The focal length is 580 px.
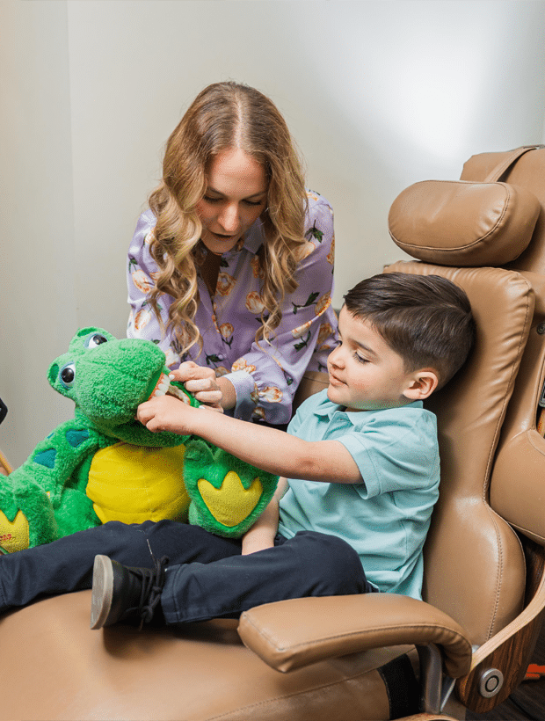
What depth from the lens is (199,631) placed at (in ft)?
2.72

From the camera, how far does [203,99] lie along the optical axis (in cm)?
115

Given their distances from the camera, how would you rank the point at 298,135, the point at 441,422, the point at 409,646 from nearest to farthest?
the point at 409,646 → the point at 441,422 → the point at 298,135

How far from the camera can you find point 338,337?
148 centimetres

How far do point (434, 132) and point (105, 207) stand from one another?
1241 mm

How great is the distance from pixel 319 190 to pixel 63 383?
141 centimetres

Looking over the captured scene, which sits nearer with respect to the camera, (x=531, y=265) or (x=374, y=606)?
(x=374, y=606)

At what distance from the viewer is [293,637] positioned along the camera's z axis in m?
0.60

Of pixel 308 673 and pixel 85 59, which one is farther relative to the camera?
pixel 85 59

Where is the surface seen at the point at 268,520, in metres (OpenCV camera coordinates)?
(-0.01, 0.28, 1.02)

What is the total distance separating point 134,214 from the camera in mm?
1850

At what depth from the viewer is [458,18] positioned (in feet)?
6.86

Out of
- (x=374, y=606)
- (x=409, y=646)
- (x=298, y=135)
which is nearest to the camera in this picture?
(x=374, y=606)

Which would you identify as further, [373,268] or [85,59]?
[373,268]

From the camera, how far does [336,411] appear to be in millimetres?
1060

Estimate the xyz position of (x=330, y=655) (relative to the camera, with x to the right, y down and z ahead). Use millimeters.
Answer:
(61, 314, 621)

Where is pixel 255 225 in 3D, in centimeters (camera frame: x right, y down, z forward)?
(-4, -30, 129)

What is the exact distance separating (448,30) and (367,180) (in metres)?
0.60

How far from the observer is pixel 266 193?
1.15 metres

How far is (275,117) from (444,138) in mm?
1283

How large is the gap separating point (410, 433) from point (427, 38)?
1.74 m

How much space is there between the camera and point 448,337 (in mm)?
959

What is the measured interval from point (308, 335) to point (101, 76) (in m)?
1.00
